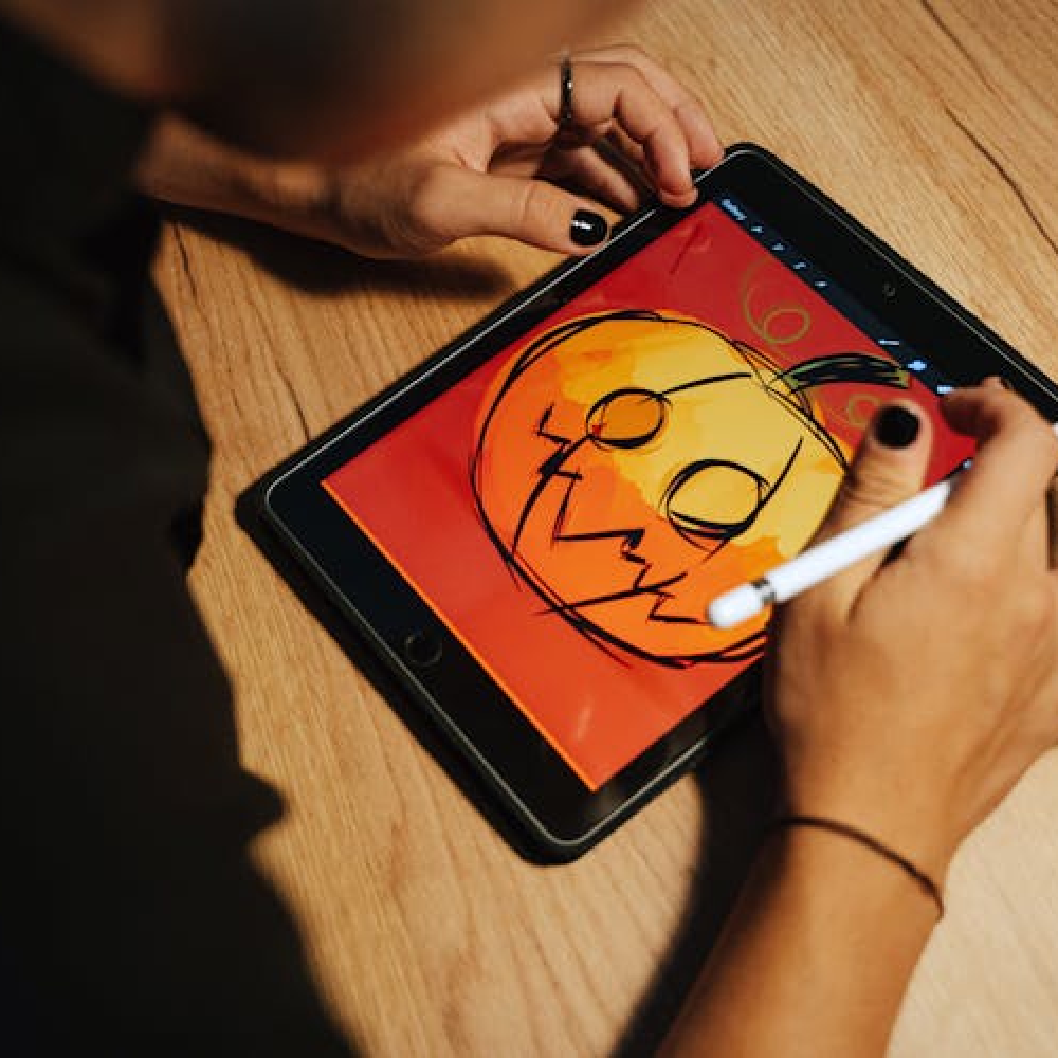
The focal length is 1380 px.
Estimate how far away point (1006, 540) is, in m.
0.465
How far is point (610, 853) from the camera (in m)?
0.486
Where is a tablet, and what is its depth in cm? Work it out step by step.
Location: (625, 487)
Endpoints: (409, 690), (879, 240)
Size in the image = √((879 - 409)² + (690 - 240)²) = 651 px
Actual size ≈ 24.4 cm
Depth = focal length × actual size / size in the image = 1380 × 24.4 / 651 = 51.7 cm
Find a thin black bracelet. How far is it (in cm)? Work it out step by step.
Location: (870, 845)
Endpoints: (781, 815), (944, 902)
Size in the image = √((944 - 781)² + (902 - 815)²) = 185 px
Actual size ≈ 6.0 cm
Depth = focal length × actual size / size in the image = 1380 × 6.0 / 185 = 44.8 cm
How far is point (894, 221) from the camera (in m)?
0.576
